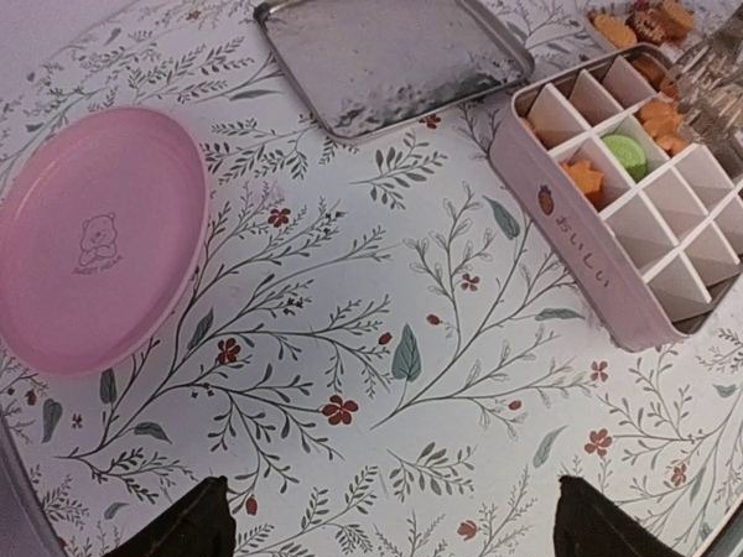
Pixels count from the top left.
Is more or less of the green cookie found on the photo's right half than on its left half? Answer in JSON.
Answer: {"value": "more"}
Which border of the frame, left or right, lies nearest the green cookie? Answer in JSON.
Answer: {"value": "right"}
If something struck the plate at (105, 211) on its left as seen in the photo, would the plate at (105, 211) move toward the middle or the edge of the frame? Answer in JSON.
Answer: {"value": "the middle"}
